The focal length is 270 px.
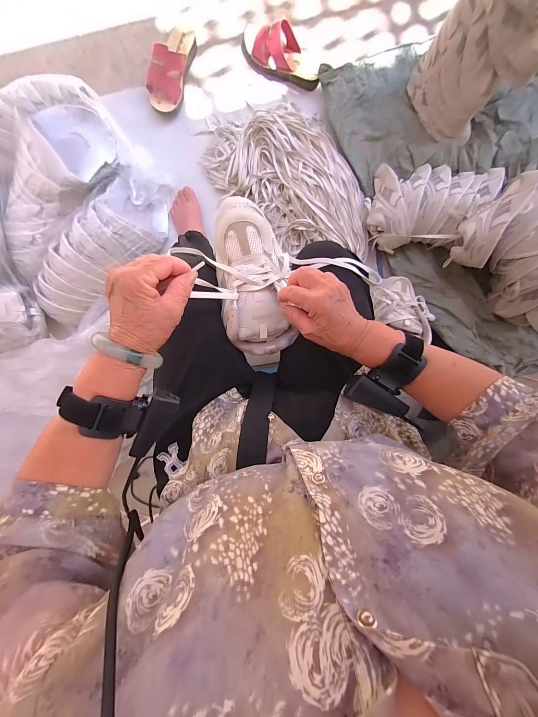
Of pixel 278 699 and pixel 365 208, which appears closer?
pixel 278 699

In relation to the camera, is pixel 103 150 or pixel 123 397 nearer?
pixel 123 397

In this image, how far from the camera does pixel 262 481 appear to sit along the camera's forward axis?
0.221m

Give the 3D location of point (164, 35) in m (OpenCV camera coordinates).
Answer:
(-0.284, -0.880, 0.742)

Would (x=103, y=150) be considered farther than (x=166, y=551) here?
Yes

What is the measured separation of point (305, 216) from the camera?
2.367ft

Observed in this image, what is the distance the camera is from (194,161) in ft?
2.562

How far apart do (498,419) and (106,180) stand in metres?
0.859

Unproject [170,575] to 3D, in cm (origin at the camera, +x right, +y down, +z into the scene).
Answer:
(-6.6, 14.5, 18.2)

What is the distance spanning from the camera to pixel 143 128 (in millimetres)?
755

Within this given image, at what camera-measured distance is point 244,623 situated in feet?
0.470

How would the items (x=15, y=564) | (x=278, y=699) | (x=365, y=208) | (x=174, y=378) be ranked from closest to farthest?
(x=278, y=699)
(x=15, y=564)
(x=174, y=378)
(x=365, y=208)

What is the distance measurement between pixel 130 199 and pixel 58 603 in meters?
0.805

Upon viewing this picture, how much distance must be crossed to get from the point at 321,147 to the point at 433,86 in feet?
1.162

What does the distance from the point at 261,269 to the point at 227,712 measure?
39.6 centimetres

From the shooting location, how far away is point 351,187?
725 millimetres

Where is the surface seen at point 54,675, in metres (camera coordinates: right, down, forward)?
(-0.106, 0.157, 0.135)

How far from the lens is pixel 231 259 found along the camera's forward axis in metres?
0.402

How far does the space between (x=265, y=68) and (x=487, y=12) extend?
1.670 feet

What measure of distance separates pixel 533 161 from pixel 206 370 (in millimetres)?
1148

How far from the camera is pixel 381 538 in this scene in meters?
0.179

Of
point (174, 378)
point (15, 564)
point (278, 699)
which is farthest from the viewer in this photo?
point (174, 378)

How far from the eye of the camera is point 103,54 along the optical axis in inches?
29.45
